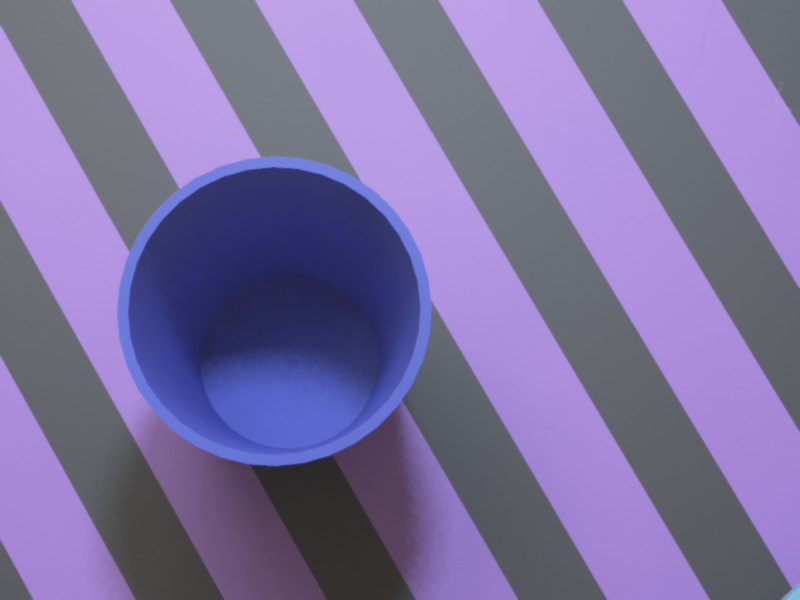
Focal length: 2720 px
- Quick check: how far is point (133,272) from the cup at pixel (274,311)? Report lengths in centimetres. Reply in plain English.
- The cup at pixel (274,311) lies at a distance from point (133,272) of about 9.2 cm.
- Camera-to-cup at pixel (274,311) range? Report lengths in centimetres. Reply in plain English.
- The cup at pixel (274,311) sits 83.0 cm from the camera.
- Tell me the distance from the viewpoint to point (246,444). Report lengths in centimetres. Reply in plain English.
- Point (246,444) has a depth from the camera of 79.0 cm.
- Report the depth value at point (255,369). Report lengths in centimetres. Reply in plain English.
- Point (255,369) appears at a camera distance of 82.6 cm.
